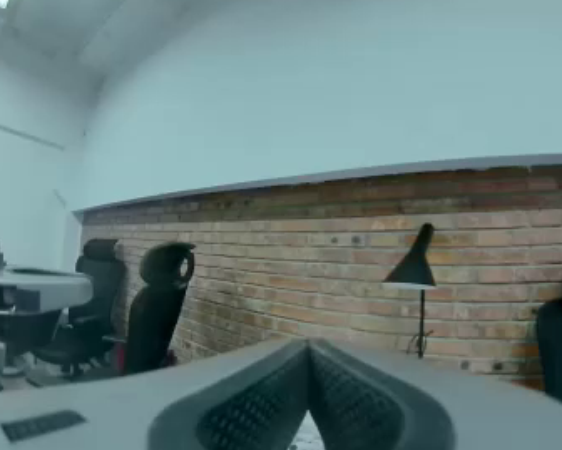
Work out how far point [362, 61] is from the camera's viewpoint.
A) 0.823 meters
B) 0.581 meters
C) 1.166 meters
A
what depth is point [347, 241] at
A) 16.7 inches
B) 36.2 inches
B
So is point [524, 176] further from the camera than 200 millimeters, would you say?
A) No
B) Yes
B
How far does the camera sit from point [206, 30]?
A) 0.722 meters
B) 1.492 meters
B
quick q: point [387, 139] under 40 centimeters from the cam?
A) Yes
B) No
B
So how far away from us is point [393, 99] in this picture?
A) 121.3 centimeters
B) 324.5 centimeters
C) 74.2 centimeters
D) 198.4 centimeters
C
